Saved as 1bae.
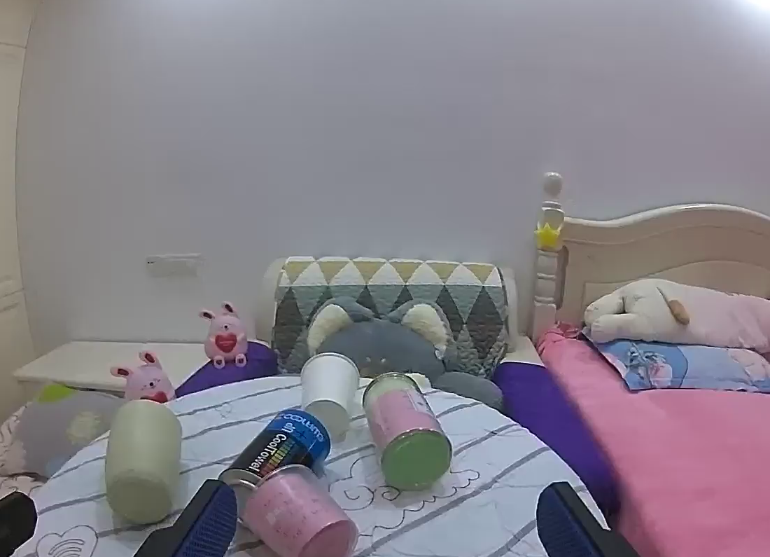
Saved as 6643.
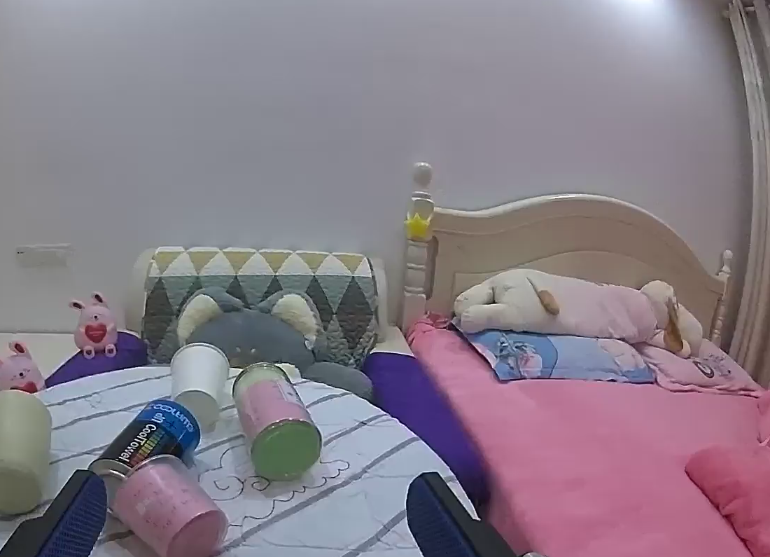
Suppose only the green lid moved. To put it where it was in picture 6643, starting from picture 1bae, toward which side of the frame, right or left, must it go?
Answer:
Left.
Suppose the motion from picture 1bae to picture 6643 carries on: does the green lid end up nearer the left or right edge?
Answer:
Left.
